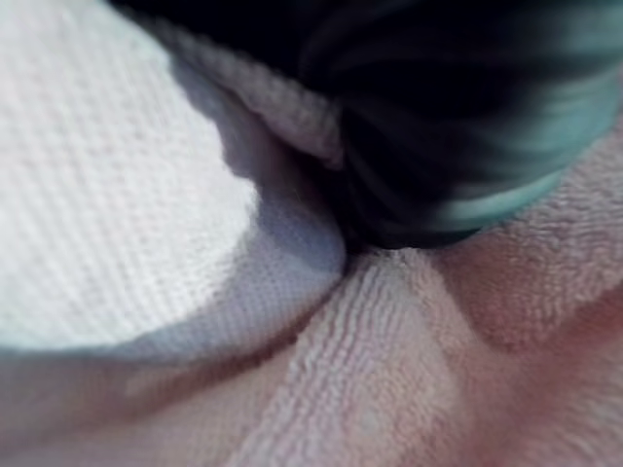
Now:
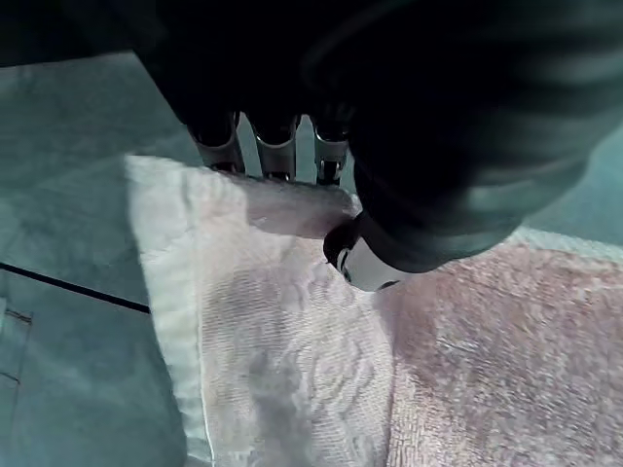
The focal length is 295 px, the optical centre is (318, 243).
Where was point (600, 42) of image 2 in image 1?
on the gripper
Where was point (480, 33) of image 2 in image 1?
on the gripper
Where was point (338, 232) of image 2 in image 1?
moved
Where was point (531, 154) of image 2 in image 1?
on the gripper
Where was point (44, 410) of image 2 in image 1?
out of view
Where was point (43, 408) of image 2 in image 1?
out of view
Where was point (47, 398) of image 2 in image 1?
out of view
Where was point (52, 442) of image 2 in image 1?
out of view
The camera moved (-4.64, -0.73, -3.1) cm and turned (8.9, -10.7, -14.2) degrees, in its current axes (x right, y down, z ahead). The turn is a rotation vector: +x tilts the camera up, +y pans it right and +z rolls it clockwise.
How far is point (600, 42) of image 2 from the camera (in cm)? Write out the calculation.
Same point in image 1: it moves with the camera, so can't triangulate
Depth by eye ~ 4.1 cm
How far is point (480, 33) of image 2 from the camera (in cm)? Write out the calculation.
Same point in image 1: it moves with the camera, so can't triangulate
Depth by eye ~ 4.5 cm
